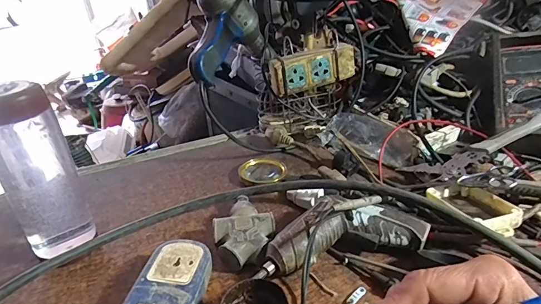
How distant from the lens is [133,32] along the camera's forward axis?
1.55 m

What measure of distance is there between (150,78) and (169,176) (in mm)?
1651

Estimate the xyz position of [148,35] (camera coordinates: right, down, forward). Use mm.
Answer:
(-532, -507, 1638)

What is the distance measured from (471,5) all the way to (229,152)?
572 mm

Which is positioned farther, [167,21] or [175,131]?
[175,131]

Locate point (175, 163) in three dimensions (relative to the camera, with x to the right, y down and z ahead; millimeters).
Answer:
(-149, 18, 587)

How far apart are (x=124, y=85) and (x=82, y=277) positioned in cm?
193.9

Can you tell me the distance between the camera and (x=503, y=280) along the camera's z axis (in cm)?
20.9

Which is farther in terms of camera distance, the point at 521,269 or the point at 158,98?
the point at 158,98

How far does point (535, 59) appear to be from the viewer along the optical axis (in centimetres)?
58.6

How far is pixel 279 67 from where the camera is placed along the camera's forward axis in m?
0.56

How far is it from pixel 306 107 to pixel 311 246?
0.32 meters

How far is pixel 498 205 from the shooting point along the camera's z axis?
42.4 cm

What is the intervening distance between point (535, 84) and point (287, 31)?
381mm

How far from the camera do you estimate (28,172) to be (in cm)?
34.4

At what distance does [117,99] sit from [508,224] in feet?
7.37

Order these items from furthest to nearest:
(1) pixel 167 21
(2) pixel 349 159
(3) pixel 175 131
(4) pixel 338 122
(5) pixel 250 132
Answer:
1. (3) pixel 175 131
2. (1) pixel 167 21
3. (5) pixel 250 132
4. (4) pixel 338 122
5. (2) pixel 349 159

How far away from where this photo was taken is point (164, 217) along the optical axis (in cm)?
44.8

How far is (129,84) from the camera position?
2.14 m

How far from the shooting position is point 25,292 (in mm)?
380

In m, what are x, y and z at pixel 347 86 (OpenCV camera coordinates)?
(0.141, -0.120, 0.688)

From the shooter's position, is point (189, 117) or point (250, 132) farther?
point (189, 117)

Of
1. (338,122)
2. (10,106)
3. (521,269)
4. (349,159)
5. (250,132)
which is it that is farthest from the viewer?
(250,132)
